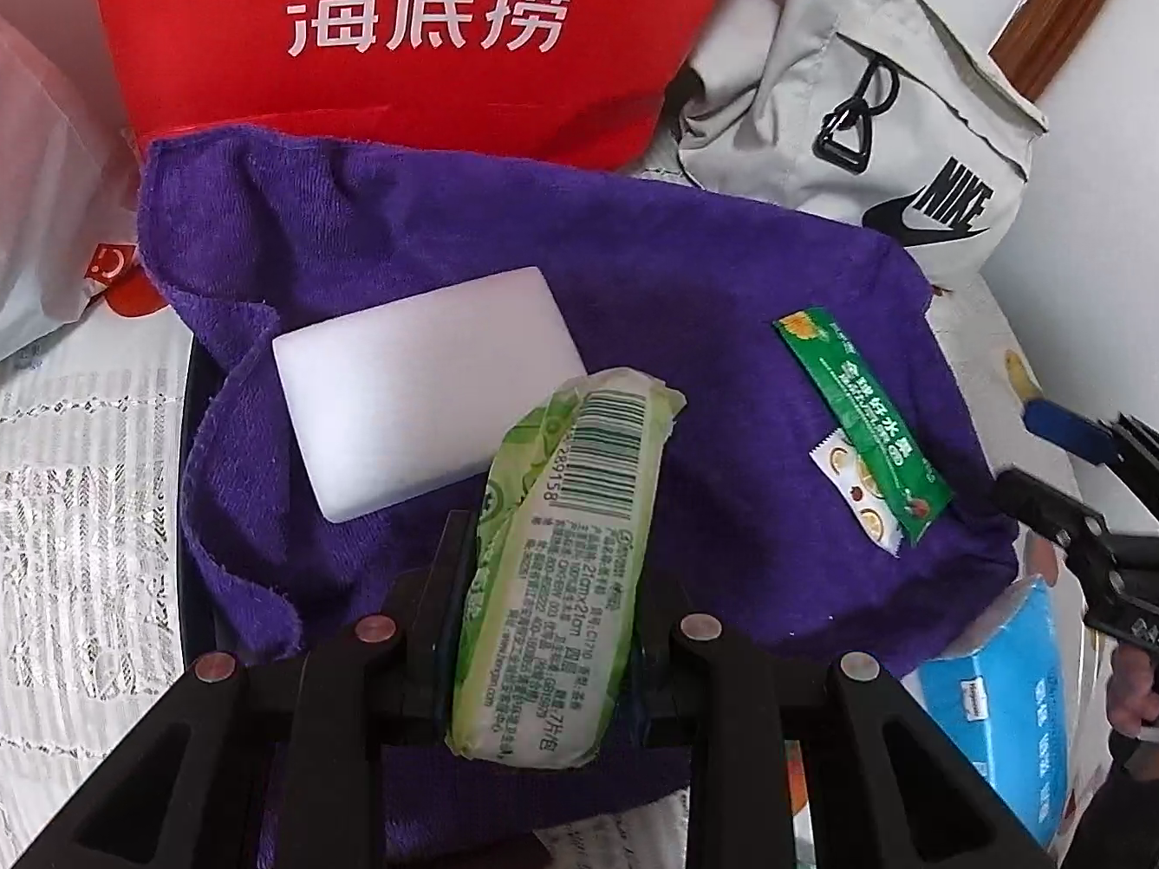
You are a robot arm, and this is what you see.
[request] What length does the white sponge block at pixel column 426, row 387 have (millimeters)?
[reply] about 79 millimeters
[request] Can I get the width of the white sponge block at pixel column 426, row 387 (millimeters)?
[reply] about 51 millimeters
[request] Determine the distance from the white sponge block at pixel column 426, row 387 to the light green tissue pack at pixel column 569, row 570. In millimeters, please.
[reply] about 68 millimeters
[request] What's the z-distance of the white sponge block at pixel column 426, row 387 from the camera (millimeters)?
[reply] about 134 millimeters
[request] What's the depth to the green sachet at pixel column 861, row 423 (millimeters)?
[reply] about 215 millimeters
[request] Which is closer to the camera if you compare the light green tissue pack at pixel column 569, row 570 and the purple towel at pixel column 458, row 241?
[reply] the light green tissue pack
